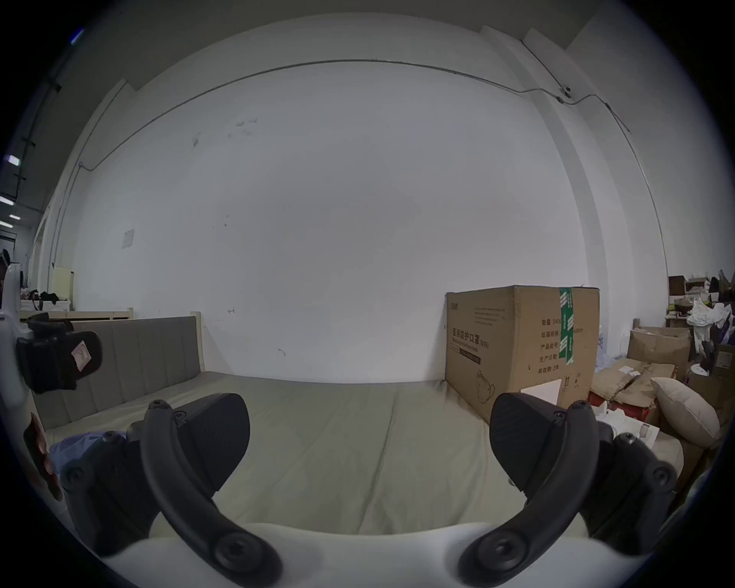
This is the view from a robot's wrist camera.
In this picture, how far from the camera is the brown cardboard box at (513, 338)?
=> 56 centimetres
